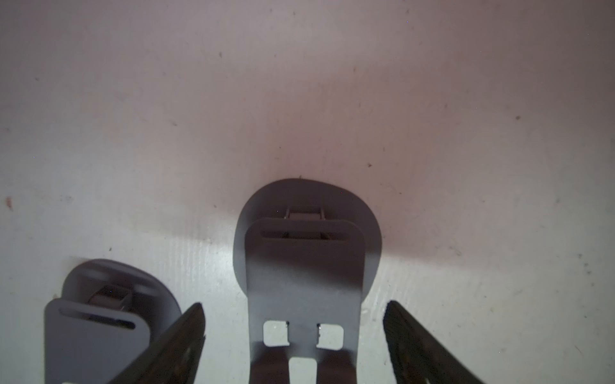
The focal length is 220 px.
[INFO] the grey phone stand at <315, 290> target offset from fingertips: 7mm to the right / 14mm up / 1mm forward.
